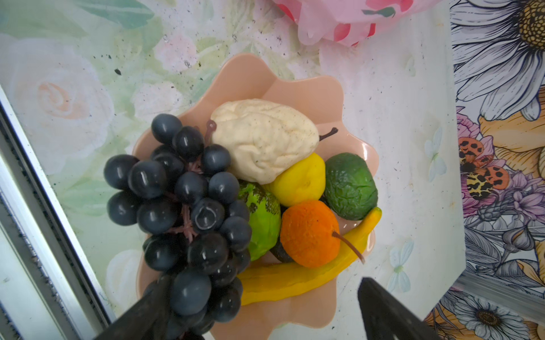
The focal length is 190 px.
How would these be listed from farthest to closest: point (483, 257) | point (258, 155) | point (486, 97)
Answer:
point (483, 257), point (486, 97), point (258, 155)

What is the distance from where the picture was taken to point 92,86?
160mm

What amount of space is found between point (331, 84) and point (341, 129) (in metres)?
0.052

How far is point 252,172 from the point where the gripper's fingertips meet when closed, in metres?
0.076

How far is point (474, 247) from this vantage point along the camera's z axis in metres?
0.521

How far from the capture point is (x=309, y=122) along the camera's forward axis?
0.488 feet

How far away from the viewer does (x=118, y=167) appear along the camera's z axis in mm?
106

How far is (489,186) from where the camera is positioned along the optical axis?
46.2 cm

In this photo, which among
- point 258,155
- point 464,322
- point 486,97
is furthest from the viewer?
point 464,322

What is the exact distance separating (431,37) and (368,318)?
20.63 inches

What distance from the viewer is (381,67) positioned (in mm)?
321

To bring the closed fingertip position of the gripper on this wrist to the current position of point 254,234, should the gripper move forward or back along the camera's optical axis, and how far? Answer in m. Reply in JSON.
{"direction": "forward", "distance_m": 0.053}

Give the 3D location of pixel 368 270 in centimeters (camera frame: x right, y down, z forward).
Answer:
(18.0, 14.9, 33.8)

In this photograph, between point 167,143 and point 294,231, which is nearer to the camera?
point 167,143

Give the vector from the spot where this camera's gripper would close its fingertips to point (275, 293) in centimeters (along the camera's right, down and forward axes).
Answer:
(0.9, 5.0, 8.6)

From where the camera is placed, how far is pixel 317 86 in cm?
18.9

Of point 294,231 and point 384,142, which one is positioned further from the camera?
point 384,142

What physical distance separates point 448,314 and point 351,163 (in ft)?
1.984

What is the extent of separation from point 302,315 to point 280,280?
0.052 metres

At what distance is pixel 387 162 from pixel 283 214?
268 millimetres

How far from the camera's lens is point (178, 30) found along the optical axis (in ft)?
0.609

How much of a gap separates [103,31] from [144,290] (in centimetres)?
19.6

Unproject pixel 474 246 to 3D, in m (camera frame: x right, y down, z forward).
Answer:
(0.567, 0.168, 0.521)

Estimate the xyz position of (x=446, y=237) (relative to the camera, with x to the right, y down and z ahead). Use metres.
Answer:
(0.439, 0.130, 0.465)

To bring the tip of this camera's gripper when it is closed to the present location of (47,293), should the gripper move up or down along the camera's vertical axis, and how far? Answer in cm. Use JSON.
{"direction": "down", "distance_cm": 3.6}

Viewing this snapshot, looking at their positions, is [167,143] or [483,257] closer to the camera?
[167,143]

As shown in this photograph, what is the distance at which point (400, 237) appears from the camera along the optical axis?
1.238 ft
